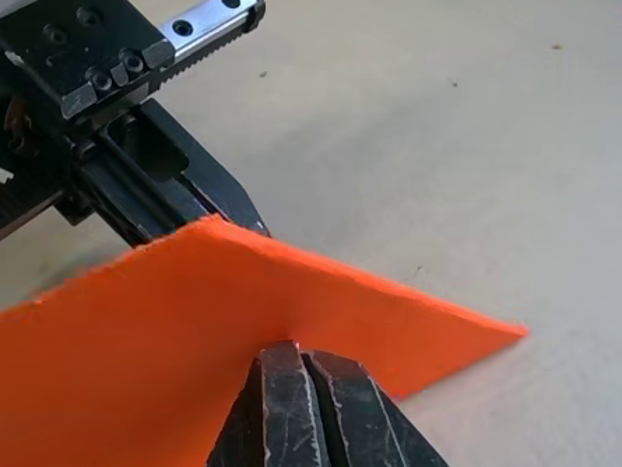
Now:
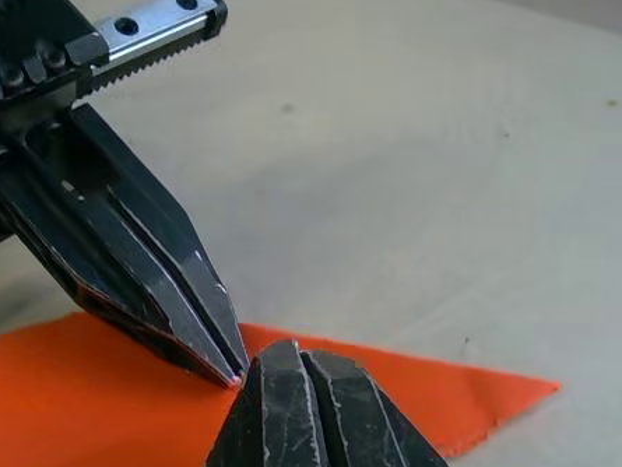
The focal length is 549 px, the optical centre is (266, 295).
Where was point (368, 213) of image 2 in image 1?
[342, 167]
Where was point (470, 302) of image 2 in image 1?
[427, 237]
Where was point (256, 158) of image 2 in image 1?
[243, 125]
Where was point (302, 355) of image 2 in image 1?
on the gripper
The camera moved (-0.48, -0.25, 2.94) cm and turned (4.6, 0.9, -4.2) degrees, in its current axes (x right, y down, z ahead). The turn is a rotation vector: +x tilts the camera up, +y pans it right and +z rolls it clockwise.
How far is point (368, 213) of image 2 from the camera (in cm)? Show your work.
Match in image 1: (342, 167)
Lens distortion: small
Without the rotation = (342, 167) rotated by (-4.6, -0.9, 4.2) degrees = (340, 218)
Disparity in x = 340 - 368 = -28 px
Pixels from centre = 340 - 266 = 74 px
Depth = (focal length · move right - pixels from centre · move ahead) / disparity = (549 · (-0.48) - 74 · 2.94) / (-28) = (-263.52 - 217.56) / (-28) = -481.08 / (-28) = 17.2 cm
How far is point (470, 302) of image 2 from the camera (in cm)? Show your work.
Match in image 1: (427, 237)
Lens distortion: small
Without the rotation = (427, 237) rotated by (-4.6, -0.9, 4.2) degrees = (419, 293)
Disparity in x = 419 - 470 = -51 px
Pixels from centre = 419 - 266 = 153 px
Depth = (focal length · move right - pixels from centre · move ahead) / disparity = (549 · (-0.48) - 153 · 2.94) / (-51) = (-263.52 - 449.82) / (-51) = -713.34 / (-51) = 14.0 cm
